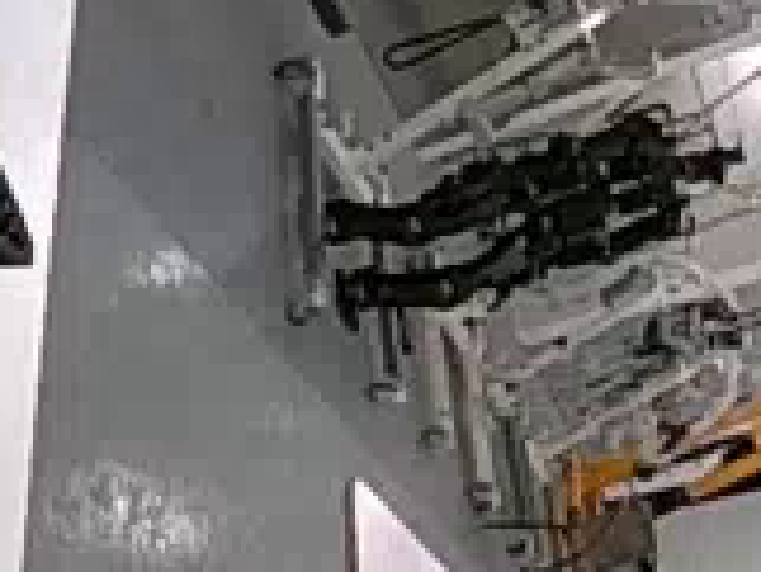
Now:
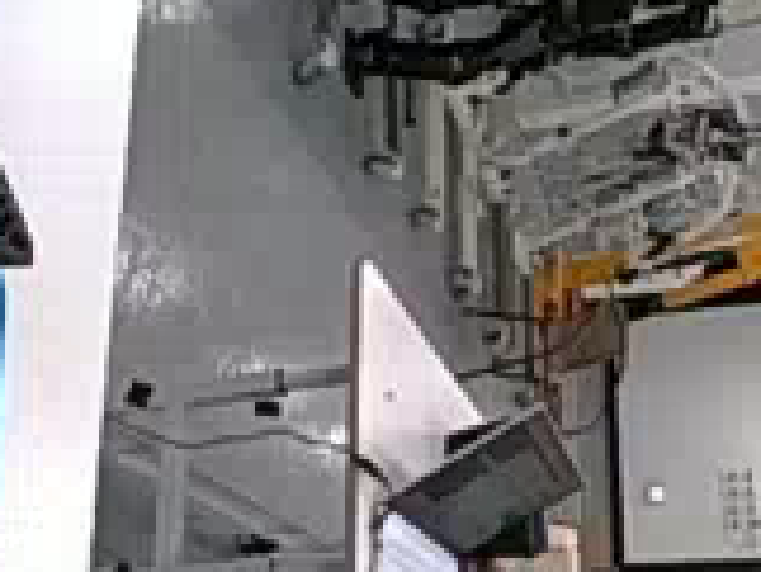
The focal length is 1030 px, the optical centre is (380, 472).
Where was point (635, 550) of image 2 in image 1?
out of view
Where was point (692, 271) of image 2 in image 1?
[711, 460]
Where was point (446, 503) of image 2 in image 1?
out of view
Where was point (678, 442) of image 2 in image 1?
out of view
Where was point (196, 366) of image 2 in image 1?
out of view
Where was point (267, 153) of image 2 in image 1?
[265, 392]
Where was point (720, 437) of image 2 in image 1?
out of view
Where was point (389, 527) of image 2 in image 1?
out of view
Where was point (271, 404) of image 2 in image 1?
out of view
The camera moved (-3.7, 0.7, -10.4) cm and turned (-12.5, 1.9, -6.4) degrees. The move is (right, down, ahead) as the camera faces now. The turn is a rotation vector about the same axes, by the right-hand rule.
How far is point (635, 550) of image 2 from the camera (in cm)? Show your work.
In image 1: out of view, so can't triangulate
Depth ≈ 853.0 cm
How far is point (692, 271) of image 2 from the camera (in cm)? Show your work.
In image 1: (711, 460)
Lens distortion: small
Without the rotation = (711, 460) rotated by (12.5, -1.9, 6.4) degrees = (693, 269)
Disparity in y = 269 − 271 = -2 px, too small to triangulate
Depth ≈ 609.6 cm
